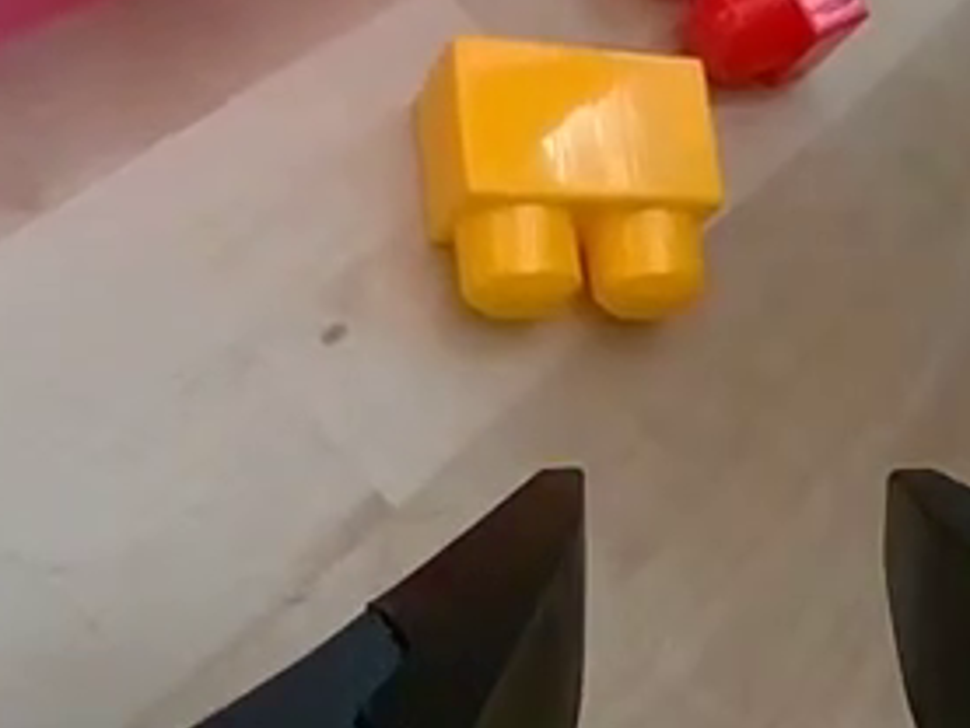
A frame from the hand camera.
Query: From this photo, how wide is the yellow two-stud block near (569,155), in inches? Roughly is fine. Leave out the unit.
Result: 3
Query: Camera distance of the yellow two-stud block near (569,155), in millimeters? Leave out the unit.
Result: 256
